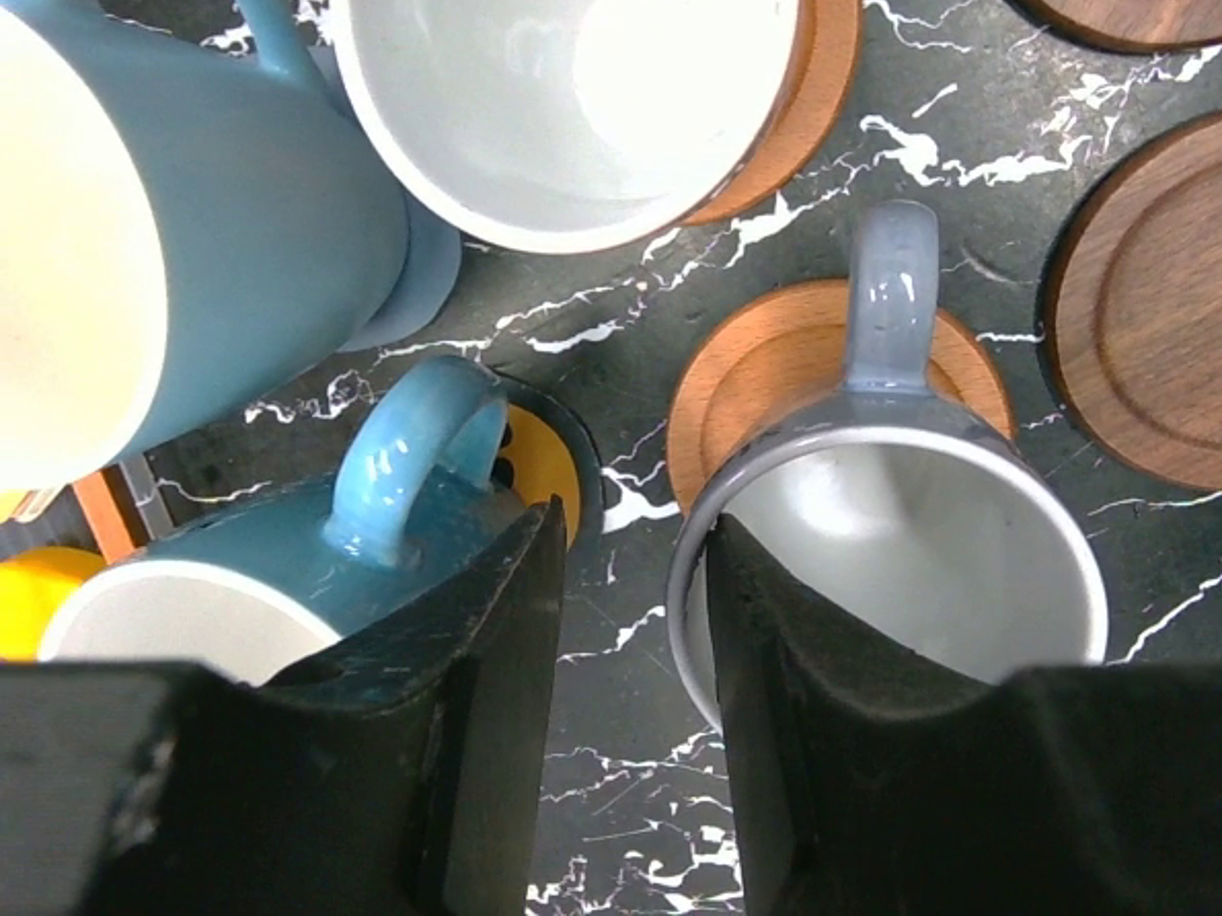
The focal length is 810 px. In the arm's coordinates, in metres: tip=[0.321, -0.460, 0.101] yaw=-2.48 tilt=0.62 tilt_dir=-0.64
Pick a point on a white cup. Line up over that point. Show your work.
White cup: pixel (563, 85)
Going straight down, the gripper lands at: (688, 425)
Offset right in the image ≈ -0.027 m
Offset up in the image ≈ 0.084 m
Image right, in the arm's axes = (cos(yaw), sin(yaw)) = (cos(-2.48), sin(-2.48)) = (-0.789, -0.614)
Image up, in the arm's axes = (-sin(yaw), cos(yaw)) = (0.614, -0.789)
Move = offset right · image right + offset up · image up = -0.027 · (-0.789, -0.614) + 0.084 · (0.614, -0.789) = (0.073, -0.050) m
Goal = tip + move = (0.321, -0.460) + (0.073, -0.050) = (0.394, -0.510) m
Distance to move = √(0.073² + (-0.050)²) = 0.088 m
Lined up before moving (within 0.02 m)? 0.088 ≥ 0.02, so no
